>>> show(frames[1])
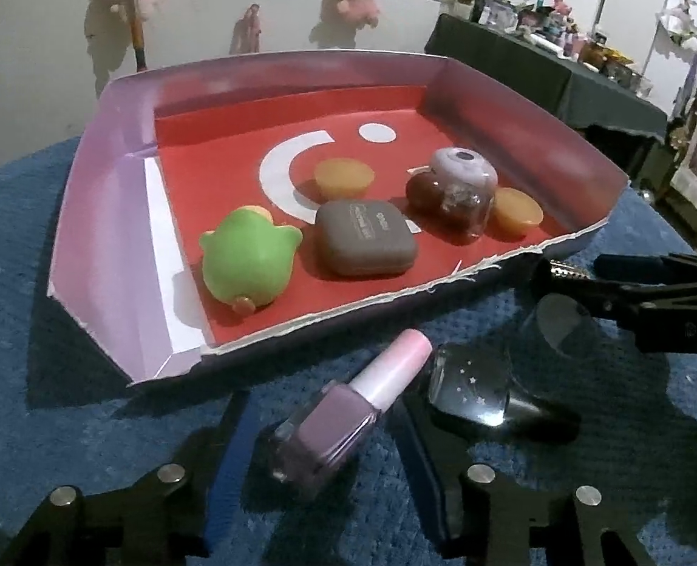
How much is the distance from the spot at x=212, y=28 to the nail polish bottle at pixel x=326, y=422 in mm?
Around 1316 mm.
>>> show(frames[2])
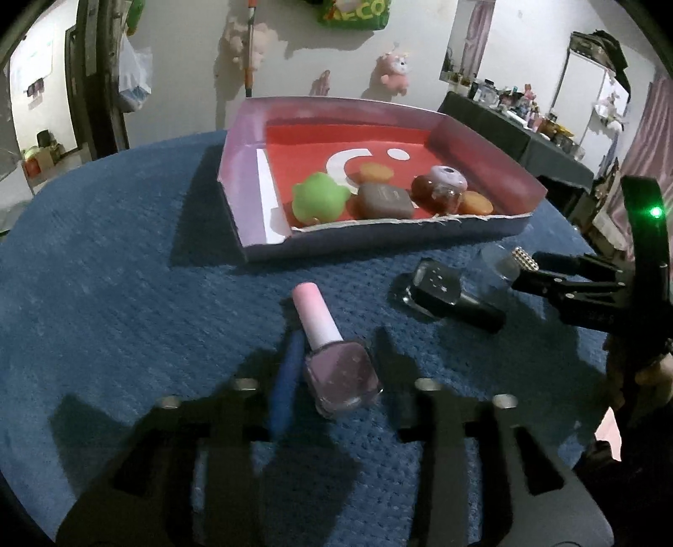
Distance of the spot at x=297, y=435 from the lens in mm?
Around 109 mm.
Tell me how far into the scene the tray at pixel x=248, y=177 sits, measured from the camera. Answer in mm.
Around 253 mm.
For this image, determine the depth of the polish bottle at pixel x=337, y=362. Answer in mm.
Around 114 mm.
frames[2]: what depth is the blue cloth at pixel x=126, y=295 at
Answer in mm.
Around 142 mm.
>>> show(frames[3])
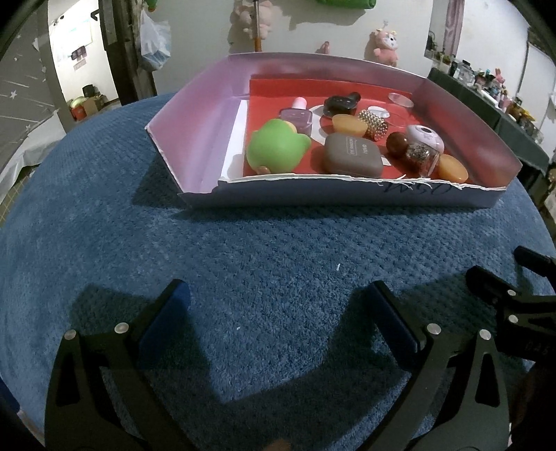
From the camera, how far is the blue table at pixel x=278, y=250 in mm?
Around 127 mm.
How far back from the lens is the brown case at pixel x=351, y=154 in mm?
Around 150 mm.
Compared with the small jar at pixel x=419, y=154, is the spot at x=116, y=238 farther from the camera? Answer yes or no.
No.
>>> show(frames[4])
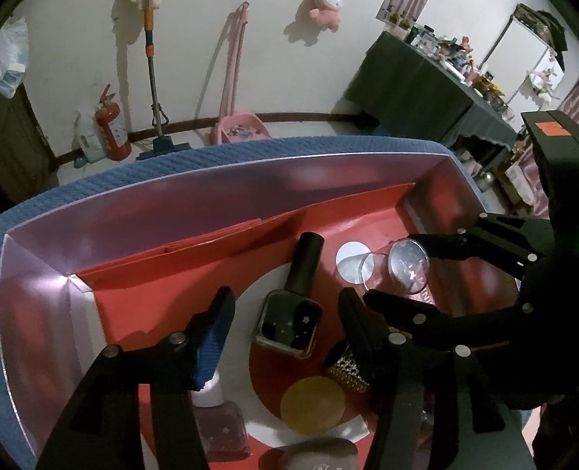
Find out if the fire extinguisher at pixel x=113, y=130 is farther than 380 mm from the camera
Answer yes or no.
Yes.
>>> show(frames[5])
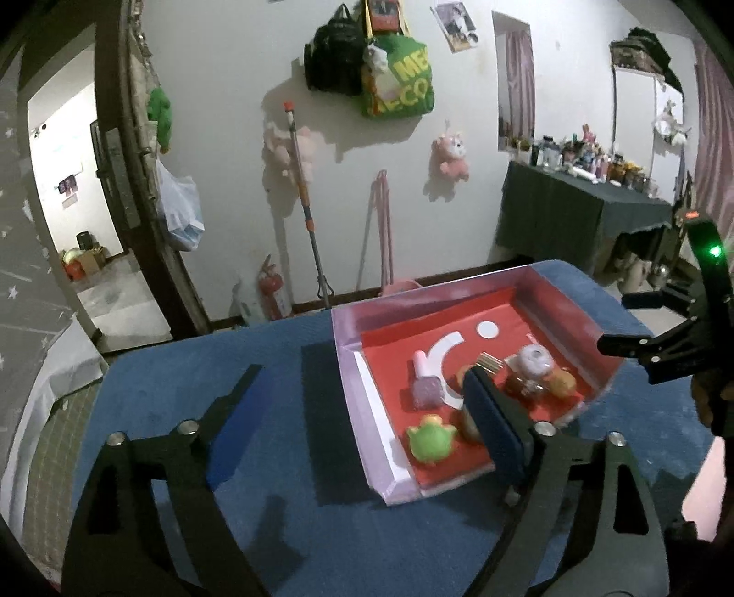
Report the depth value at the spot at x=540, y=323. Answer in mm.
Around 374 mm.
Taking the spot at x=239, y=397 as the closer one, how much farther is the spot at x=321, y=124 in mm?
Around 990 mm.
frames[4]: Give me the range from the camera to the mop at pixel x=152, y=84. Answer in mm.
Around 664 mm.
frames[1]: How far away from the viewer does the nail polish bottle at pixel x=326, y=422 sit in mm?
Around 109 mm.
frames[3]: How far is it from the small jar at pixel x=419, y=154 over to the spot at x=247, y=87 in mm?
Around 240 mm.
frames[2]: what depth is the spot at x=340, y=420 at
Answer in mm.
Around 117 mm.
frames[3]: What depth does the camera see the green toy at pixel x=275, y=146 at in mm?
Around 139 mm.
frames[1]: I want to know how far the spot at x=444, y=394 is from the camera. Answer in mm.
Around 134 mm.
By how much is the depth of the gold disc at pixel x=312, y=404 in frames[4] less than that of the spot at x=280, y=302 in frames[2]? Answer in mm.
56 mm.
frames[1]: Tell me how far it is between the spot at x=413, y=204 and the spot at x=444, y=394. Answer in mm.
Around 135 mm.
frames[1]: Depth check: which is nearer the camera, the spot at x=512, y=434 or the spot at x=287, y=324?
The spot at x=287, y=324.
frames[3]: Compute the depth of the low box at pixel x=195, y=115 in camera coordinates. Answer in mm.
Around 154 mm.
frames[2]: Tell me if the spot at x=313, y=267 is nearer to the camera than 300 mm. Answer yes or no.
Yes.
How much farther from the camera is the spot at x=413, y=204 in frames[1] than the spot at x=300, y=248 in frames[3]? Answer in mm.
106 mm.
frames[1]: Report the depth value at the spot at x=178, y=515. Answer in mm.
Around 59 mm.
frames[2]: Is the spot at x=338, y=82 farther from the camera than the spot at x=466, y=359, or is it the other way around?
The spot at x=338, y=82.
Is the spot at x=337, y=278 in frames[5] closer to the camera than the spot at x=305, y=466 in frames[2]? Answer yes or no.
No.
